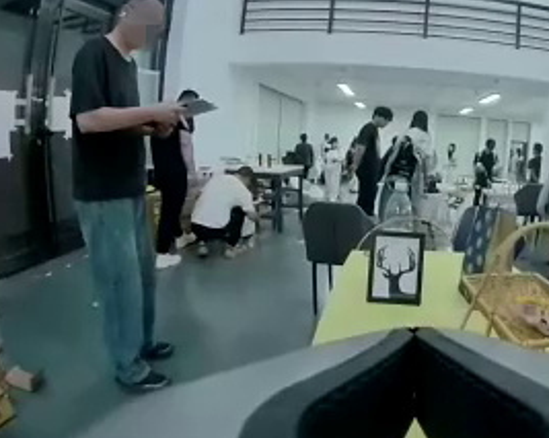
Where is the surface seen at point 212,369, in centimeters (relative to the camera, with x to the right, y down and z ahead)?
(-36.9, 80.8, 174.0)

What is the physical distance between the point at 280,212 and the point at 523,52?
4.246 m

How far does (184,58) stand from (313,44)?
1.806 meters

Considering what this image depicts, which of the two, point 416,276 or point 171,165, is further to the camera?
point 171,165

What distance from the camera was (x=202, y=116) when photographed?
174.55 inches

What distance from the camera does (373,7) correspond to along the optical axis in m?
3.937

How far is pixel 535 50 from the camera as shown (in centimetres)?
299.4

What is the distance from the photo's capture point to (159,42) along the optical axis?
3.813 metres

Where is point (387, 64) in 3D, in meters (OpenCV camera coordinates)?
(1.470, -2.204, 3.877)

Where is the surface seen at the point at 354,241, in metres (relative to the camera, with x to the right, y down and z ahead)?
(0.447, 0.135, 1.760)

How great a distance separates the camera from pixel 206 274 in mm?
2926

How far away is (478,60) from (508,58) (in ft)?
1.625

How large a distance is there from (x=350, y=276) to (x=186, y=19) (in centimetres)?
399.4

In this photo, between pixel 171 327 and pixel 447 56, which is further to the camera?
pixel 447 56

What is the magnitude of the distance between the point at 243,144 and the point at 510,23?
4919mm

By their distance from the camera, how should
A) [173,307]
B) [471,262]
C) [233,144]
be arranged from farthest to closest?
[233,144], [173,307], [471,262]

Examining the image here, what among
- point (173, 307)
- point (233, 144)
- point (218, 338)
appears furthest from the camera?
point (233, 144)

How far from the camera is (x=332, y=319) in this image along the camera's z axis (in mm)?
772

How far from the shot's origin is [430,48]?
359.3 cm

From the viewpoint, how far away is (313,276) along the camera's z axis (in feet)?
6.961

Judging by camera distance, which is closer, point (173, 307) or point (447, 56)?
point (173, 307)

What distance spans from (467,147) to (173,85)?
5.530 m

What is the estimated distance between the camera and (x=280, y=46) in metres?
4.371
